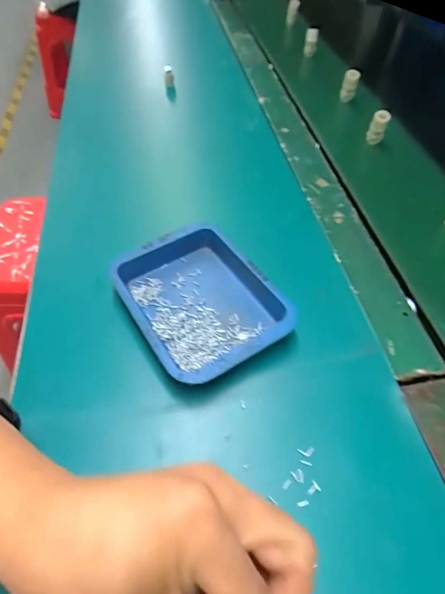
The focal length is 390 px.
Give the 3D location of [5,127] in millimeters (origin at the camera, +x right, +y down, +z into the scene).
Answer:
(-948, -741, 1693)

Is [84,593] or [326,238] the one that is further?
[326,238]

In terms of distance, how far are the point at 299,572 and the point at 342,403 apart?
16.6 cm

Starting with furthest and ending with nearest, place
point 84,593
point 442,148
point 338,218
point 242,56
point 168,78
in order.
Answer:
point 442,148
point 242,56
point 168,78
point 338,218
point 84,593

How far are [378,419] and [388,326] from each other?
93 mm

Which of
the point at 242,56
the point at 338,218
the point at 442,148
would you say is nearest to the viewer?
the point at 338,218

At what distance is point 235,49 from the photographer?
2.309ft

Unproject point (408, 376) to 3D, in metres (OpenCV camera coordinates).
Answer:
(0.153, 0.065, 0.320)

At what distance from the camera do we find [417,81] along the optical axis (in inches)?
32.05

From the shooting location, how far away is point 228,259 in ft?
1.237

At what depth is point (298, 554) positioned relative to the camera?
0.152 m

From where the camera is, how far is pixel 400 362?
1.073 feet

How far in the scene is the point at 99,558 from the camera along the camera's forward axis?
13.3 centimetres

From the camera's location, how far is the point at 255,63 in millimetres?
680

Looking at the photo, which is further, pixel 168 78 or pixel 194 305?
pixel 168 78

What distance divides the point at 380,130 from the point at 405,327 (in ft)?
1.042

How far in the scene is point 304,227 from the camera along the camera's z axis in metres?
0.429

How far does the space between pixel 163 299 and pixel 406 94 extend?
766 millimetres

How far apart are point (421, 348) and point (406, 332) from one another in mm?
18

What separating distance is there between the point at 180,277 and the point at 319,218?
0.174 metres

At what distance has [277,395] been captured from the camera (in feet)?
1.009

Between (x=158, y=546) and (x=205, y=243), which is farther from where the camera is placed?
(x=205, y=243)

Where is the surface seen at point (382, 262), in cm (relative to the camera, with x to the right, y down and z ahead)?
(16.7, -3.6, 40.2)
